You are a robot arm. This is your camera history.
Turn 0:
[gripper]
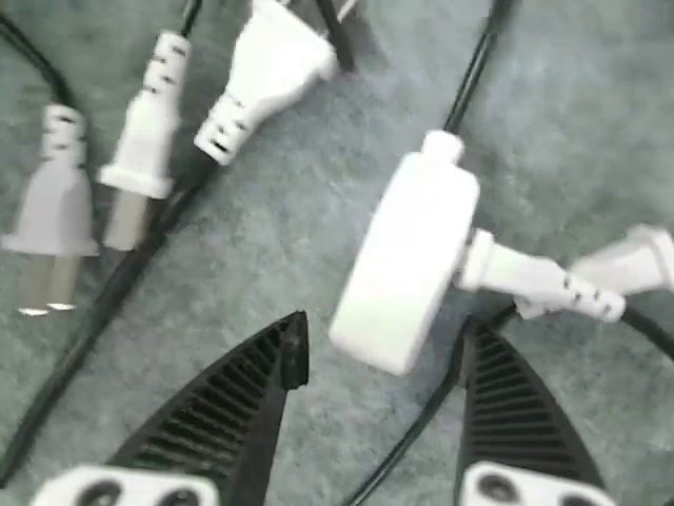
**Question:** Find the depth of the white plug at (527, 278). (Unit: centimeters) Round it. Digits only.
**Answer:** 13

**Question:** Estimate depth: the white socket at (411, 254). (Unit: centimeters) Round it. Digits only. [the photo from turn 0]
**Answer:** 12

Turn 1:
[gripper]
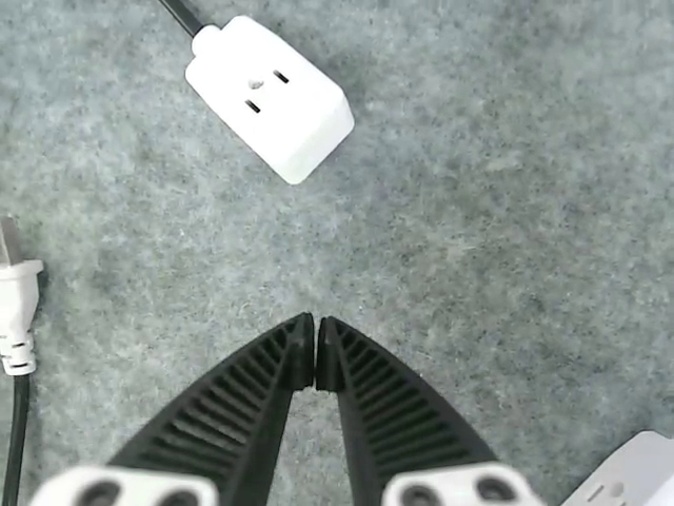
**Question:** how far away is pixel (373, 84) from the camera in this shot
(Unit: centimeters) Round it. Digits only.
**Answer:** 17

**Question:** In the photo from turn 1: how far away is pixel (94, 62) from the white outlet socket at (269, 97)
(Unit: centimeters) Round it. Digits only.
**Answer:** 8

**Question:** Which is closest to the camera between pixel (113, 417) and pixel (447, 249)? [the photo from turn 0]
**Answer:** pixel (447, 249)

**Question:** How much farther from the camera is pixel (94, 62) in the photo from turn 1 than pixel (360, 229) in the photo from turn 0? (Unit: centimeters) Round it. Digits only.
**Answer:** 3

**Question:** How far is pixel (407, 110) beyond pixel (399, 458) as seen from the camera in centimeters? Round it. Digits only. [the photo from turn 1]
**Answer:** 9

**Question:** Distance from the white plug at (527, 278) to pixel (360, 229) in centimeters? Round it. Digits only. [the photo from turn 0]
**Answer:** 5

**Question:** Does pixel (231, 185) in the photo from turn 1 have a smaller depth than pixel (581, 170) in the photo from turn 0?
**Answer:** no

